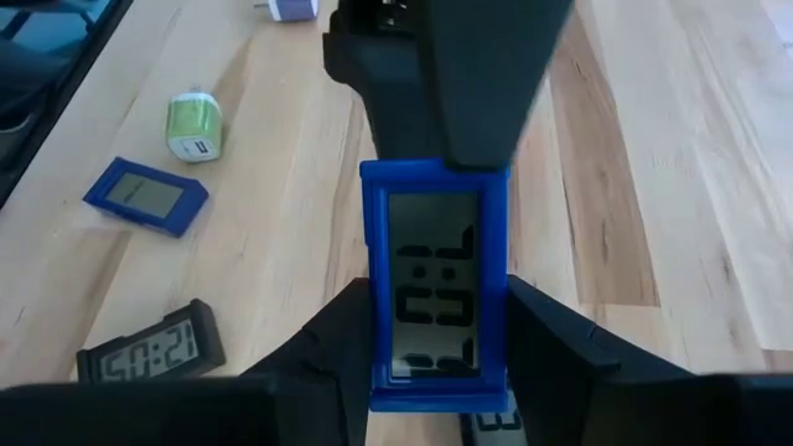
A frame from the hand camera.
Reply with right or left: which side of the small black display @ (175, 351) is the small blue-framed rectangular LCD clock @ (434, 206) on in the image?
right
Hey, can you tell me if the small blue-framed rectangular LCD clock is narrower than 2 cm? Answer yes or no.
no
On the screen, which way vertically is the small black display from the small blue-framed rectangular LCD clock? Up or down?
down
